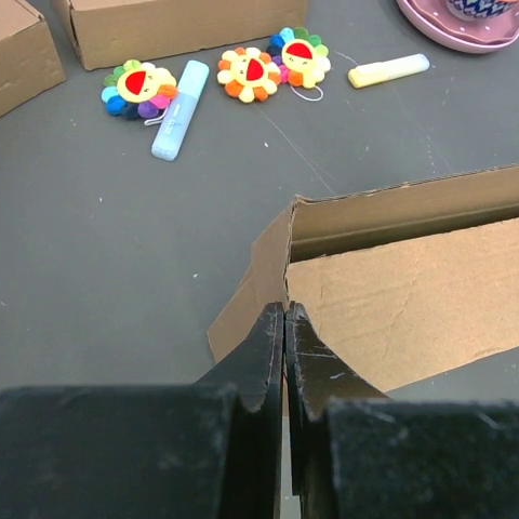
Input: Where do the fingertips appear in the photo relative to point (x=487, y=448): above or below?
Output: In the photo, the fingertips are above point (x=487, y=448).
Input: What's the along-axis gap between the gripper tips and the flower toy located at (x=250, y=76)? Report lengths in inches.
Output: Close to 13.6 in.
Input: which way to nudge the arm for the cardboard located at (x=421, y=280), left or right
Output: right
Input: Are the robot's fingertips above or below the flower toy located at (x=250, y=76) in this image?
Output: In the image, the robot's fingertips are below the flower toy located at (x=250, y=76).
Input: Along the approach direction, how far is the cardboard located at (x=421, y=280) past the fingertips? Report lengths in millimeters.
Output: That'd be 34 mm.
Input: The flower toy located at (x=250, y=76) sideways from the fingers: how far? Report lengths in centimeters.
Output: Should be 3.9 cm left.
